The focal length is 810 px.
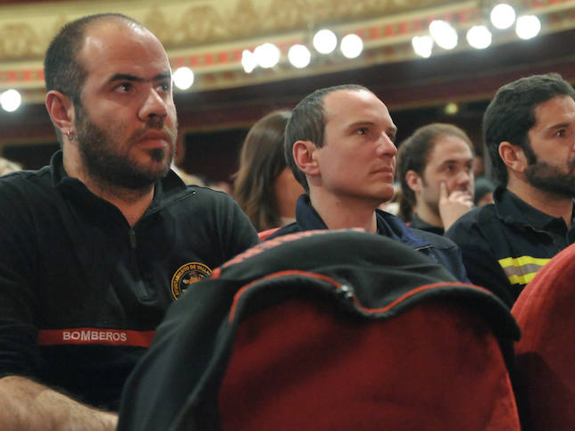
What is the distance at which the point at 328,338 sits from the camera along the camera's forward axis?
0.68 metres

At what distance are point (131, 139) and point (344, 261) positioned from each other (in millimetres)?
602

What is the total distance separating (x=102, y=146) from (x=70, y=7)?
777 centimetres

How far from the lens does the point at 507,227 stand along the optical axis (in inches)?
71.0

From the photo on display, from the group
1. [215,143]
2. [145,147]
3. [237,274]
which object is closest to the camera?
[237,274]

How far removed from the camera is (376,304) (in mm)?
697

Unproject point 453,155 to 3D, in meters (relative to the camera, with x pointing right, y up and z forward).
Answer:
(0.54, 0.19, 2.64)

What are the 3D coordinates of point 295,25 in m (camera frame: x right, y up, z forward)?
(0.07, 1.78, 7.59)

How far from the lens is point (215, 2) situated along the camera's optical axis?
8.04 m

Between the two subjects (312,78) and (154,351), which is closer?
(154,351)

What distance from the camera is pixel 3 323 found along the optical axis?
1043 millimetres

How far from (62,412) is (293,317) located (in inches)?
17.0

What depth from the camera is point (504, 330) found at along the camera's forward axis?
773 millimetres

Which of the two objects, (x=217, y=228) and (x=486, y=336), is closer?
(x=486, y=336)

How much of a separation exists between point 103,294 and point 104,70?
0.34 metres

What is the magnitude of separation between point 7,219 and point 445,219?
1615mm

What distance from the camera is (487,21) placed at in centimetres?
645

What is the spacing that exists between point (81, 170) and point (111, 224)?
0.11m

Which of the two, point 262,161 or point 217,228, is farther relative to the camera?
point 262,161

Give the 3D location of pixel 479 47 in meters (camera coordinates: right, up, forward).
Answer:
(1.53, 1.34, 6.45)

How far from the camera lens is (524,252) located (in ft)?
5.74

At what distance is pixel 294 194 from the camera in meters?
2.22

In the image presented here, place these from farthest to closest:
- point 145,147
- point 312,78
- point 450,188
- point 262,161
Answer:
point 312,78
point 450,188
point 262,161
point 145,147
